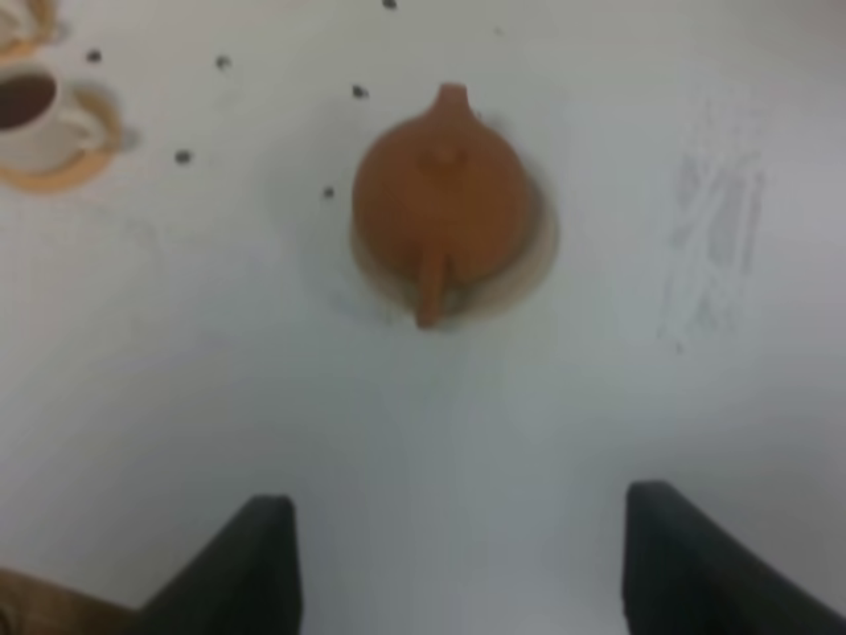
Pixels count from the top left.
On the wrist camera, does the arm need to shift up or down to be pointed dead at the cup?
Up, as the camera sees it.
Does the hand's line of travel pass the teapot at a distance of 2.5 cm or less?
Yes.
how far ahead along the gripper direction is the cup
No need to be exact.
Estimated 33 cm.
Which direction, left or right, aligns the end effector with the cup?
left
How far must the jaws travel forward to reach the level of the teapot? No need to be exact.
About 26 cm.
